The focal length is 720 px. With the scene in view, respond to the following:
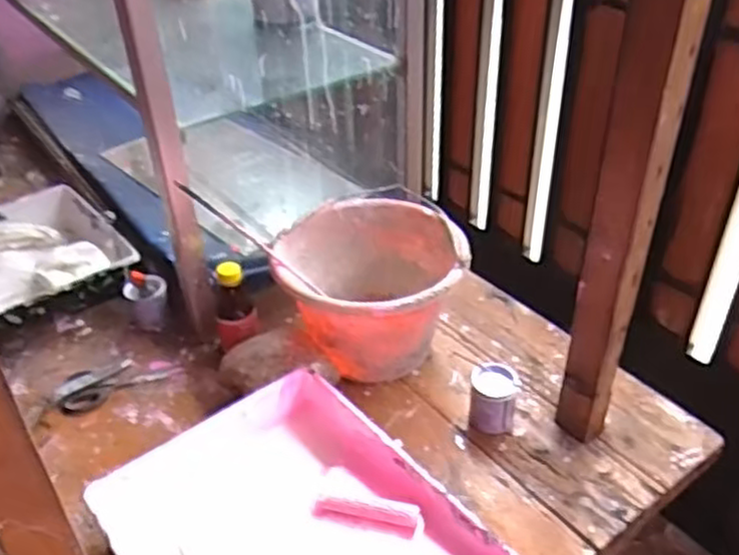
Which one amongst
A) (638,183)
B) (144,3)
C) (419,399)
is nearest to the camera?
(638,183)

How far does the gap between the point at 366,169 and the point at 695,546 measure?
1.13 m

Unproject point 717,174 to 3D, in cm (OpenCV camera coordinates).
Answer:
(58.6, -17.3, 121.0)

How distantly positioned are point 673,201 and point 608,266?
2.170 feet

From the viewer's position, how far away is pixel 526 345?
1004 millimetres

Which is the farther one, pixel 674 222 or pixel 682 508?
pixel 682 508

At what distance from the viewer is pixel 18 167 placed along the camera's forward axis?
1.51 meters

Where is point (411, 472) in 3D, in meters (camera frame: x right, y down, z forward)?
(0.043, 0.200, 0.739)

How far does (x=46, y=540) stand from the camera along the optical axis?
410 mm

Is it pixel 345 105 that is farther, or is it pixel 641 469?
pixel 345 105

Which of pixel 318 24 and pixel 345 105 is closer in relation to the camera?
pixel 318 24

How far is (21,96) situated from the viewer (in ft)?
5.52

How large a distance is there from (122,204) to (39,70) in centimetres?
77.4

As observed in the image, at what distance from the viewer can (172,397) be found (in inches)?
37.49

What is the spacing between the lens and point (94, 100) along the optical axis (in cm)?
168.2

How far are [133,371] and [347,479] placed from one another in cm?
37.6

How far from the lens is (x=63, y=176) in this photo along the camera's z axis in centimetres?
145.1

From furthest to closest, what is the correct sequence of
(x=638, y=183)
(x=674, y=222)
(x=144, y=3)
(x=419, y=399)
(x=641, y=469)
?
1. (x=674, y=222)
2. (x=419, y=399)
3. (x=641, y=469)
4. (x=144, y=3)
5. (x=638, y=183)

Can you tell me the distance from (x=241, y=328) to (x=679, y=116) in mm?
609

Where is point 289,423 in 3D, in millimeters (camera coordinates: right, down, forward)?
(-95, 175, 861)

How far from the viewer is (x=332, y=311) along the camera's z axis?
853 mm

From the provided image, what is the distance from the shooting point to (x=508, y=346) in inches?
39.64

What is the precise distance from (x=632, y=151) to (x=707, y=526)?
1.22 meters
